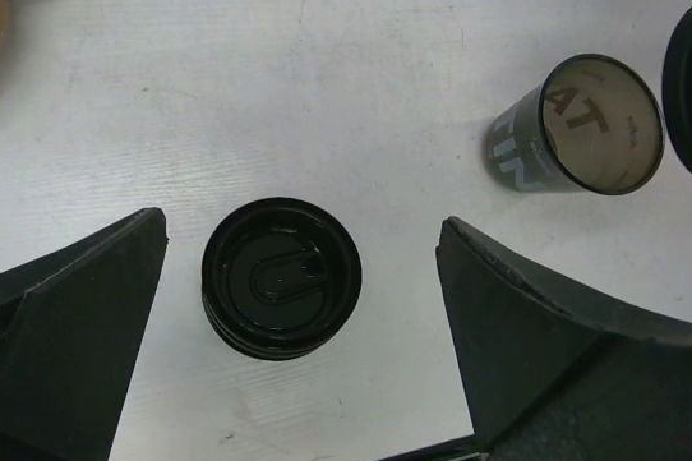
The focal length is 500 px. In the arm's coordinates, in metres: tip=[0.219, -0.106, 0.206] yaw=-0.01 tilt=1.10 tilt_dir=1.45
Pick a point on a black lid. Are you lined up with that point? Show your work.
Black lid: pixel (281, 259)
Where the gripper would land if lowered vertically: (254, 247)
Error right in the picture ≈ 0.016 m
Error up in the picture ≈ -0.007 m
Picture right, in the arm's axes = (cos(yaw), sin(yaw)) = (cos(-0.01), sin(-0.01)) = (1.000, -0.010)
Picture up, in the arm's axes = (-sin(yaw), cos(yaw)) = (0.010, 1.000)
Move = error right × picture right + error up × picture up = 0.016 × (1.000, -0.010) + (-0.007) × (0.010, 1.000) = (0.016, -0.007) m
Target = tip + move = (0.219, -0.106) + (0.016, -0.007) = (0.235, -0.113) m
Distance to move = √(0.016² + (-0.007)²) = 0.017 m
Lined up (within 0.02 m)? 0.017 < 0.02, so yes
